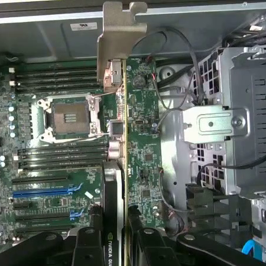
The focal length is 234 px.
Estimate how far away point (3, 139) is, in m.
0.373
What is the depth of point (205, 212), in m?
0.311
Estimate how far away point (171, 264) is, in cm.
7.9
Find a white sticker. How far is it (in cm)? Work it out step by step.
Pixel: (83, 26)
Opposite edges: (70, 27), (97, 25)
Size in pixels = √((97 - 70)² + (27 - 25)²) = 27 px
True size ≈ 3.1 cm
Depth = focal length × true size / size in pixels = 234 × 3.1 / 27 = 26.9 cm
